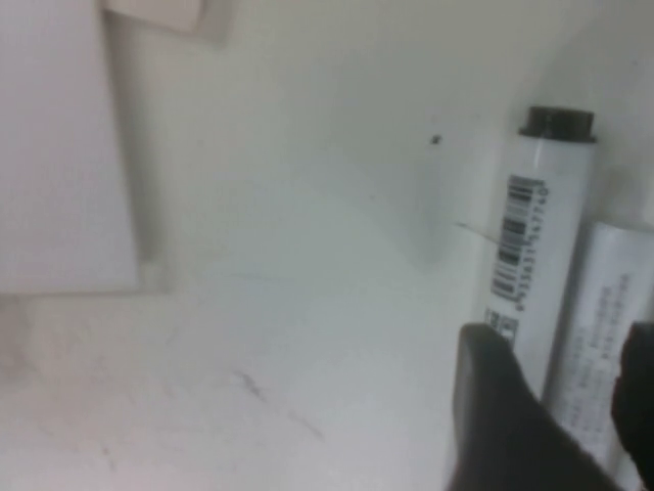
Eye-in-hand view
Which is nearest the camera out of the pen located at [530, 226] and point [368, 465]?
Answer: Should be the pen located at [530, 226].
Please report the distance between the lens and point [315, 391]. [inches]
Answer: Roughly 5.7 inches from the viewpoint.
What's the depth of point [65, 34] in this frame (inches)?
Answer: Close to 4.6 inches.
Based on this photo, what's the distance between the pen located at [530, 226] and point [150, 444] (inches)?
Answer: Close to 3.9 inches.
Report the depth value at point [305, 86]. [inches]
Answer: Close to 4.9 inches.
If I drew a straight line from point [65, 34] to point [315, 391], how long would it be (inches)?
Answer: 3.6 inches
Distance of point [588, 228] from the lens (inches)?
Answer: Maybe 5.3 inches.
